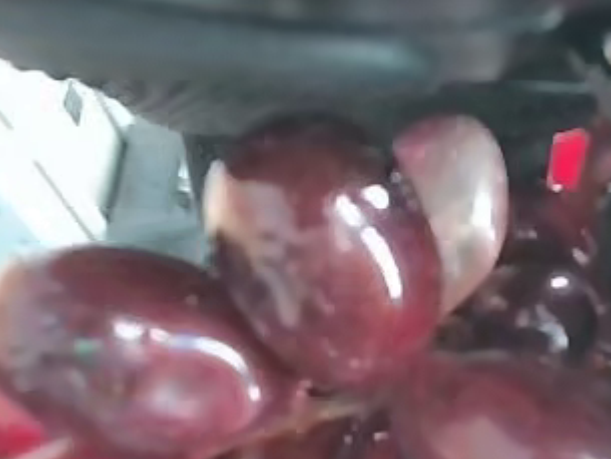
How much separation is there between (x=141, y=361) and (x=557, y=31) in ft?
0.155

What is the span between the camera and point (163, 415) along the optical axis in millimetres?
56

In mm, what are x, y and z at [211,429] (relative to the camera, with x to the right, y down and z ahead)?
(-9, 19, 58)

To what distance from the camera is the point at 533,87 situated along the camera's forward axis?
62 mm

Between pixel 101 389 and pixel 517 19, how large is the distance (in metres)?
0.048

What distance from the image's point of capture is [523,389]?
57 mm

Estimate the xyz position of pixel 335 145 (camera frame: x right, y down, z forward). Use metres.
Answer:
(0.003, -0.008, 0.059)

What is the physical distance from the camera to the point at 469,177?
66mm

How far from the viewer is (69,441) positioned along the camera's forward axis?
0.189ft

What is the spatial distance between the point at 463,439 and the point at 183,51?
0.139 feet

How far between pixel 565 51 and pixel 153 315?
0.046 meters

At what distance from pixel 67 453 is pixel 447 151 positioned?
0.160ft

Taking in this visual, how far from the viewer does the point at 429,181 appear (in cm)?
6.7

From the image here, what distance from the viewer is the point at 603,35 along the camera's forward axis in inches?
2.19

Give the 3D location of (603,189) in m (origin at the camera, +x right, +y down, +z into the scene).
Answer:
(0.032, -0.004, 0.063)

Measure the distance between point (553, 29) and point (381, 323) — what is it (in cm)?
3.0

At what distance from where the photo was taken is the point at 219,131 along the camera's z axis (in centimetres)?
7.1

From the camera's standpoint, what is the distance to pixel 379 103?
6.4cm
